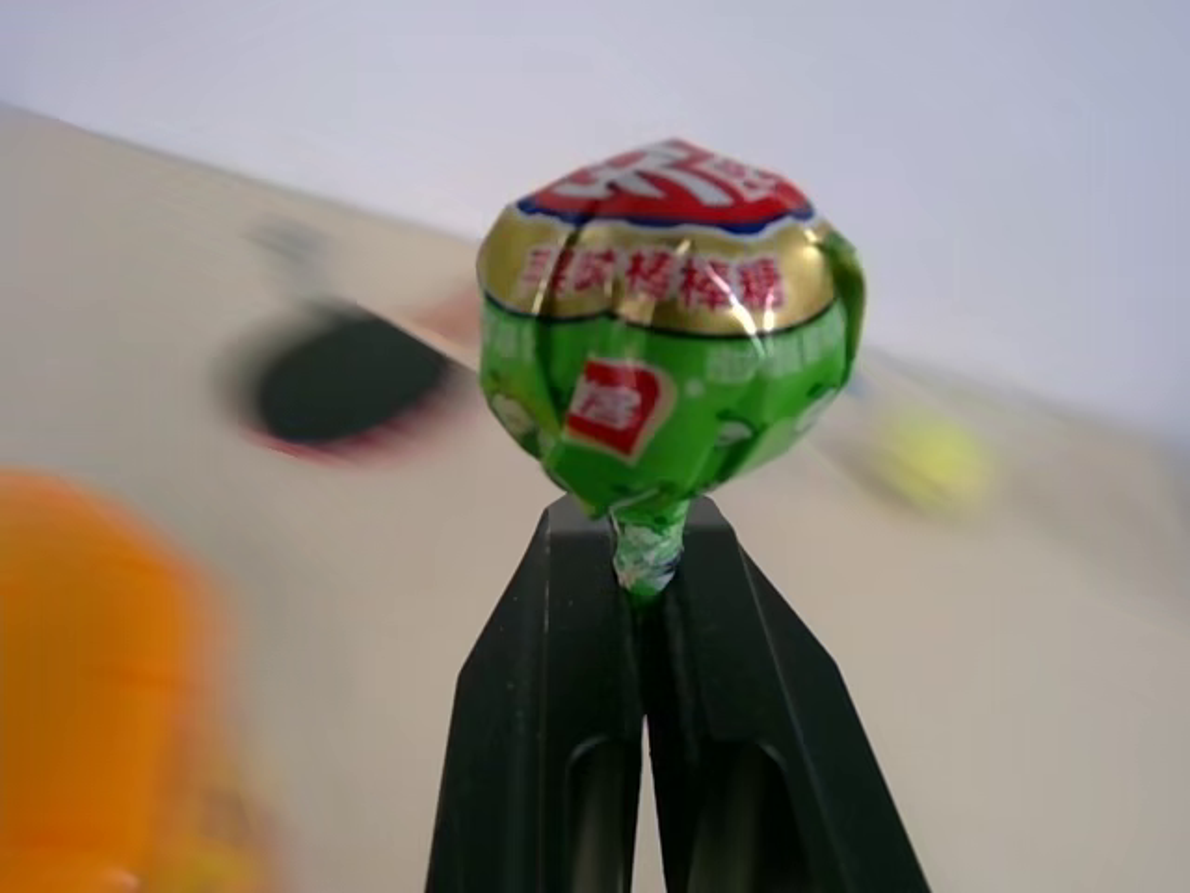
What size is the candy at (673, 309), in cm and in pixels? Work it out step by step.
Physical size ≈ 3.5 cm
Edge pixels: (530, 453), (795, 188)
Apparent size = √((795 − 530)² + (453 − 188)²) = 375 px
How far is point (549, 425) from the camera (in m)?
0.063
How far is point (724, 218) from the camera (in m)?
0.062
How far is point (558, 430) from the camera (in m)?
0.063
